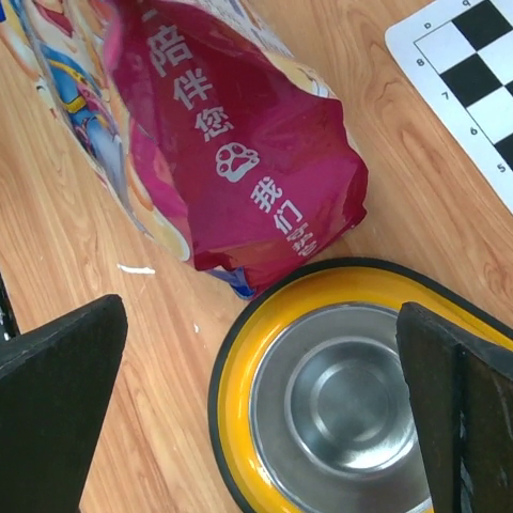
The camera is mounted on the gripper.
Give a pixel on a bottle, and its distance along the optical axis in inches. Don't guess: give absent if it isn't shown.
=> absent
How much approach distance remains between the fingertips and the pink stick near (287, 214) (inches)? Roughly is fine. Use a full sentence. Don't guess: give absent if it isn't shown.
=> absent
